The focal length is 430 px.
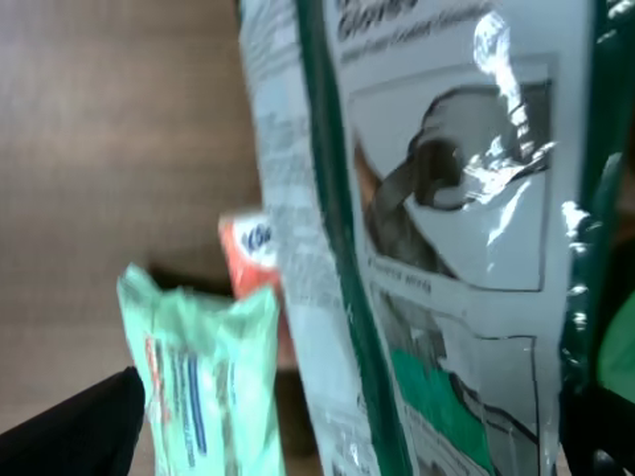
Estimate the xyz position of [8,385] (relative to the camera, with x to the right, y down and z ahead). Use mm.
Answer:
(-161, 78, 236)

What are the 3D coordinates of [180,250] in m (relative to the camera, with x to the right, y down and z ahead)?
(-0.065, 0.006, 0.211)

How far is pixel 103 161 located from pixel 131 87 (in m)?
0.036

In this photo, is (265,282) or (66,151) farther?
(66,151)

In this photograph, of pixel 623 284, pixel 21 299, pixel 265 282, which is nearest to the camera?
pixel 623 284

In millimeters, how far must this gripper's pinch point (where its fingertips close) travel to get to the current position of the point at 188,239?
138

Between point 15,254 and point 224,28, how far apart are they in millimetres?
147

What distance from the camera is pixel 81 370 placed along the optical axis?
0.232 meters

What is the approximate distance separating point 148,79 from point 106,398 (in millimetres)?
150

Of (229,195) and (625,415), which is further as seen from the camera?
(229,195)

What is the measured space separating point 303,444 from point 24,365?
5.97 inches

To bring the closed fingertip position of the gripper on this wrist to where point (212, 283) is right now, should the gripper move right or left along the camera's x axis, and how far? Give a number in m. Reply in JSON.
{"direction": "left", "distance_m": 0.058}

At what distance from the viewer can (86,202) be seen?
20.8 centimetres

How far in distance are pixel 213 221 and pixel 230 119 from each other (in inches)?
1.88

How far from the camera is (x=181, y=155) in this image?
0.199 m

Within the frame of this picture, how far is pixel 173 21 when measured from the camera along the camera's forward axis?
0.185m

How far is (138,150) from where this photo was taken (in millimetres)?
200

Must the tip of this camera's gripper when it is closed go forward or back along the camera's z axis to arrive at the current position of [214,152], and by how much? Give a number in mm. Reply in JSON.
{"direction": "forward", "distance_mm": 103}

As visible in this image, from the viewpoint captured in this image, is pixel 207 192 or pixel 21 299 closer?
pixel 207 192

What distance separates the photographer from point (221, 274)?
0.213 meters

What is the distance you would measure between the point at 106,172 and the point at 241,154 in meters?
0.063

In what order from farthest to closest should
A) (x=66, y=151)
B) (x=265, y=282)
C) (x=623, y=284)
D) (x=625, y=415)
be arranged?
1. (x=66, y=151)
2. (x=265, y=282)
3. (x=623, y=284)
4. (x=625, y=415)

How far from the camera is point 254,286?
18.3 centimetres

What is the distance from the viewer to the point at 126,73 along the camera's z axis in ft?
0.629

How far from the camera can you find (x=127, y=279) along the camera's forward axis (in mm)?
201

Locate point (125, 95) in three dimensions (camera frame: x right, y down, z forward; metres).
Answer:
(-0.084, -0.062, 0.194)

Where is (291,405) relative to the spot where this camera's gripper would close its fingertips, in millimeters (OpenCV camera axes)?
(-20, 54, 135)
